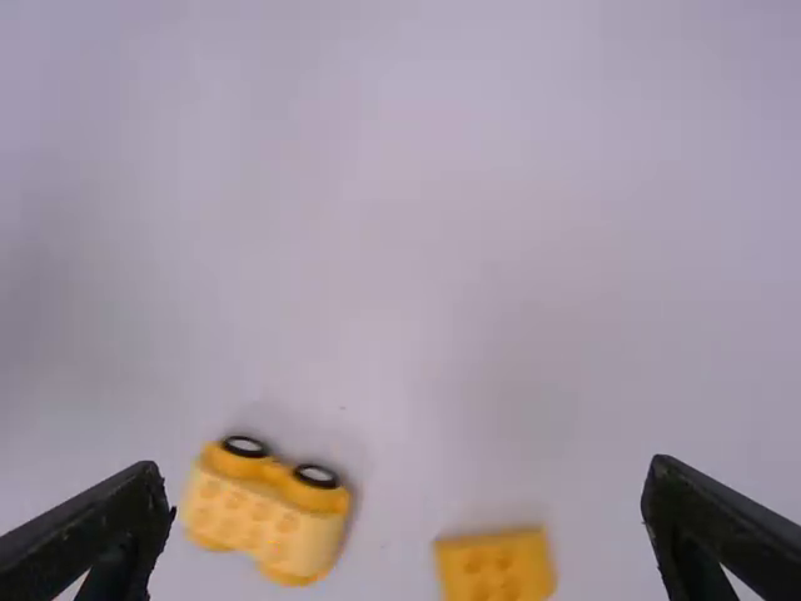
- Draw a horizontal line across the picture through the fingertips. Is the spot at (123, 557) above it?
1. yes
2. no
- 2. no
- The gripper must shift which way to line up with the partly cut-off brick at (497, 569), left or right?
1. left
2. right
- 2. right
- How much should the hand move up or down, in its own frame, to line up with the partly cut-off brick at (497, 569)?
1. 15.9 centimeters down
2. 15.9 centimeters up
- 1. 15.9 centimeters down
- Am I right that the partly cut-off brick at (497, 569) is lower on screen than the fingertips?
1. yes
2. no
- 1. yes
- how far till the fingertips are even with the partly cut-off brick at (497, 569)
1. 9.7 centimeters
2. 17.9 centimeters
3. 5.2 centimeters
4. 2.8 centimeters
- 1. 9.7 centimeters
